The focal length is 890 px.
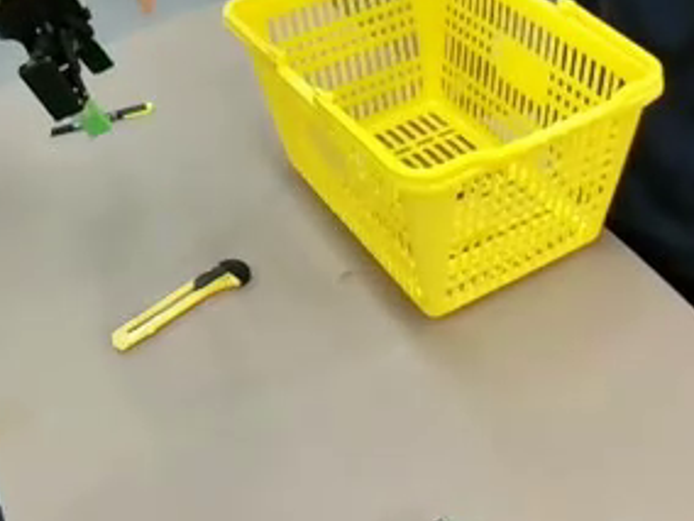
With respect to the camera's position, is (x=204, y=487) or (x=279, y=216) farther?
(x=279, y=216)

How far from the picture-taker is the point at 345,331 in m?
0.766

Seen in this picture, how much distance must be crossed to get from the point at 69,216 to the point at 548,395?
1.754 feet

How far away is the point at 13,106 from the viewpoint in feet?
3.626

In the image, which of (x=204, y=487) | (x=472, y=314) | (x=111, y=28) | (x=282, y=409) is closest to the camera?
(x=204, y=487)

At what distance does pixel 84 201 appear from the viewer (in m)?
0.937

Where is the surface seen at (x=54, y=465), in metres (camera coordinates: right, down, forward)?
(-0.236, 0.170, 0.685)

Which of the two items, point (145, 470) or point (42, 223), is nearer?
point (145, 470)

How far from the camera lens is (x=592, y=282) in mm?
778

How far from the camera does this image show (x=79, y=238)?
89.1cm

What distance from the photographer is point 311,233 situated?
860 mm

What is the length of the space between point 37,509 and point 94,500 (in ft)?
0.155

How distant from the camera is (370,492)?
64.6 centimetres

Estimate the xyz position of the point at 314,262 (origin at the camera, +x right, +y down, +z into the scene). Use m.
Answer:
(-0.030, 0.002, 0.830)

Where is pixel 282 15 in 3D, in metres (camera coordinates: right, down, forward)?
(-0.059, -0.242, 0.858)

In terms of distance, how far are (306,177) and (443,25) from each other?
0.732 ft

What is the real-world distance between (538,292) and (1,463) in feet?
1.596

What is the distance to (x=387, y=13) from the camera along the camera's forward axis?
0.911 metres

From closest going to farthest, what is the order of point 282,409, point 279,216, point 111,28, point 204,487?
point 204,487, point 282,409, point 279,216, point 111,28

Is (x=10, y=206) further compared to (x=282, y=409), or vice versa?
(x=10, y=206)

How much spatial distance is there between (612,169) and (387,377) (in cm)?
25.6

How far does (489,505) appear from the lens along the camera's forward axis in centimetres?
63.1

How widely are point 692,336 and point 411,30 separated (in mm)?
435
